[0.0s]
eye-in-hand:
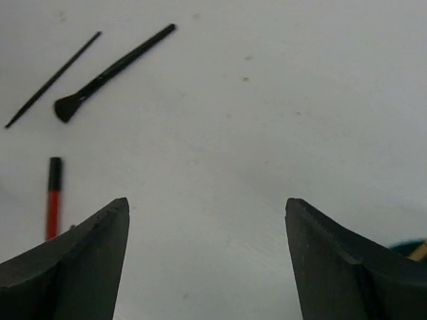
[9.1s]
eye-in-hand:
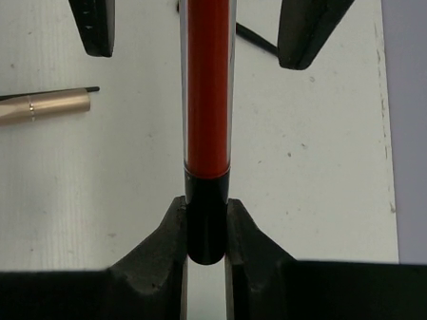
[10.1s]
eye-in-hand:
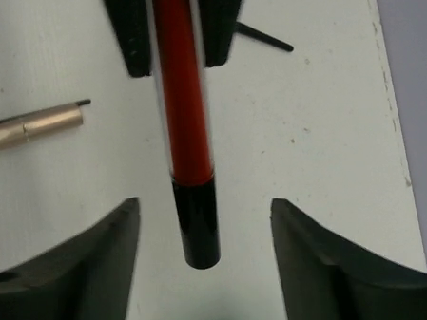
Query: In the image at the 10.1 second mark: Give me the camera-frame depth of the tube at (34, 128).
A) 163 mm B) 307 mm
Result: B)
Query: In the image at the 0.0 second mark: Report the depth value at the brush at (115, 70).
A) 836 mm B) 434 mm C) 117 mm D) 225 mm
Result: B)
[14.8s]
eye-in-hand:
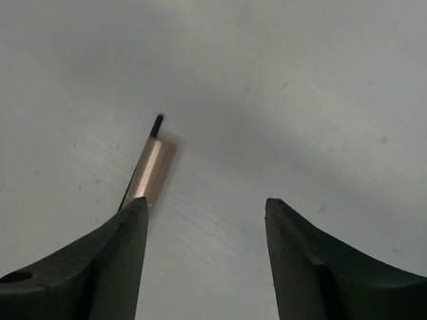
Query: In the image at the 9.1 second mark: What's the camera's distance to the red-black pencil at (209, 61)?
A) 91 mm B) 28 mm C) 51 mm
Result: A)
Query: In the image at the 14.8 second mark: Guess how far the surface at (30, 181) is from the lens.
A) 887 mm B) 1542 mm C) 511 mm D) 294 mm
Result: D)
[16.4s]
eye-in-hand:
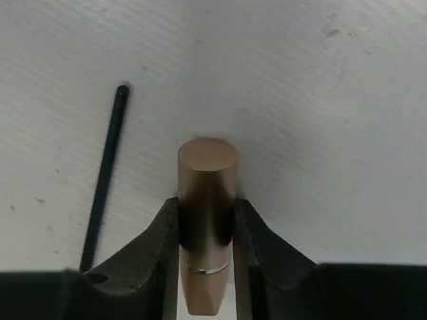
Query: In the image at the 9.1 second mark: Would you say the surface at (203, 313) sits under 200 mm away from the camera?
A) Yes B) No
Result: B)
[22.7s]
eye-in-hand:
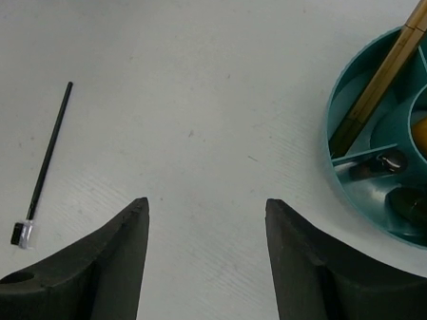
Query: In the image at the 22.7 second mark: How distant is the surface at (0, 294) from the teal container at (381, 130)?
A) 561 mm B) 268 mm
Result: B)
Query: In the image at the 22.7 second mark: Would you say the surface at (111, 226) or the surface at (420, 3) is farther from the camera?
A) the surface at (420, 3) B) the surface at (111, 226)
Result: A)
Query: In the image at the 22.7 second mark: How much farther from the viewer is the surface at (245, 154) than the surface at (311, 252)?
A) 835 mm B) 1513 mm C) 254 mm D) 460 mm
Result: C)
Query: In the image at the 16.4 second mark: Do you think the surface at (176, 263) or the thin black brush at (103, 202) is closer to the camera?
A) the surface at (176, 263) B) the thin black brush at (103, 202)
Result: A)
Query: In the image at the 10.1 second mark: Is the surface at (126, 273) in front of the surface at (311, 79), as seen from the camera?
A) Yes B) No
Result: A)
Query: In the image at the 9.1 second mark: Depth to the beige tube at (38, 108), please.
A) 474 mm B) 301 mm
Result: B)
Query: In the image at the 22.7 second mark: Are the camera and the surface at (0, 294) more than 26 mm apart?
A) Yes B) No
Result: A)
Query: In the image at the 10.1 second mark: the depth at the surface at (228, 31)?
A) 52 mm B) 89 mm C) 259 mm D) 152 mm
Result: B)
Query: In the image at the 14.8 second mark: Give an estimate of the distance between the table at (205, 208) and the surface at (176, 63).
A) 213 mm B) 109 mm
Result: B)
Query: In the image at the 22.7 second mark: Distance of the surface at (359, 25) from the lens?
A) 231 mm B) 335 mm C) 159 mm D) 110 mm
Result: B)
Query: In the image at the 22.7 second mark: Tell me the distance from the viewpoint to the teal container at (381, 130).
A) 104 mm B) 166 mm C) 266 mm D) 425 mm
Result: C)
